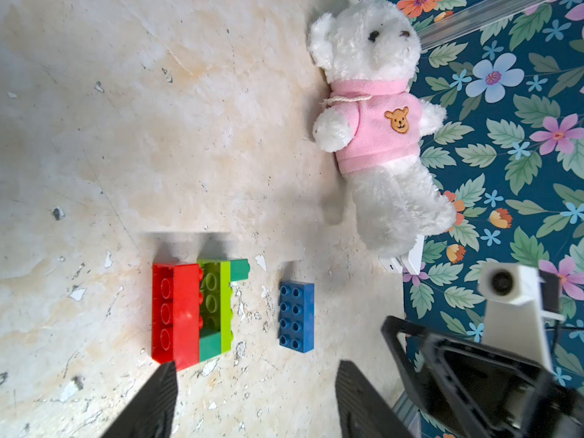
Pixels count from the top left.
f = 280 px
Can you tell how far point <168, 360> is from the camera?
Maybe 17 centimeters.
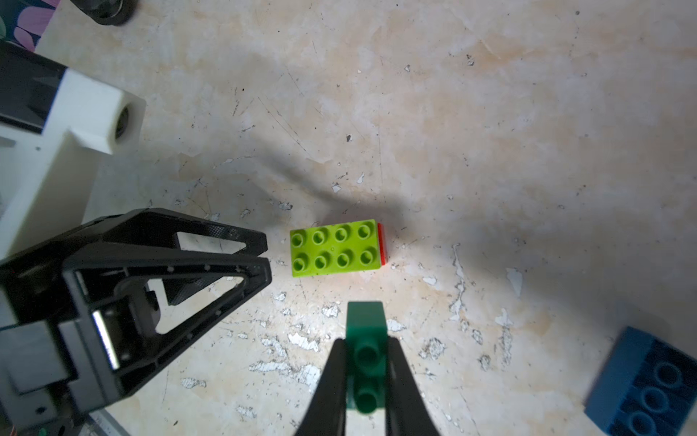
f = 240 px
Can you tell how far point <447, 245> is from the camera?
Maybe 20 centimeters.
